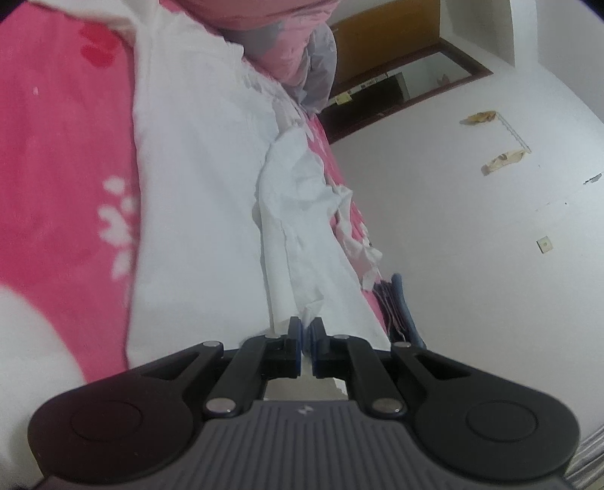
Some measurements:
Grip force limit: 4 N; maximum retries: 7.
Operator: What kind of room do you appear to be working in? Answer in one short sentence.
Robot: It looks like a bedroom with pale walls.
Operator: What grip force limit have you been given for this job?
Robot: 4 N
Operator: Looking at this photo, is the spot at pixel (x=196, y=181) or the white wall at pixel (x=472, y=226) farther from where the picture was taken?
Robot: It's the white wall.
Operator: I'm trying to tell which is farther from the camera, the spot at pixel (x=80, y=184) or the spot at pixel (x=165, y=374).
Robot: The spot at pixel (x=80, y=184) lies farther out.
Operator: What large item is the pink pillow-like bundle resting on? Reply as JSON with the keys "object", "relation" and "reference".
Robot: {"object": "pink pillow-like bundle", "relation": "on", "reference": "bed"}
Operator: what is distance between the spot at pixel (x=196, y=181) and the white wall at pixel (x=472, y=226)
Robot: approx 163.7cm
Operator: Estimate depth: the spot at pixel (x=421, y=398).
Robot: Its depth is about 6.4cm.
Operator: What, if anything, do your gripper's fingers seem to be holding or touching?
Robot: White cloth
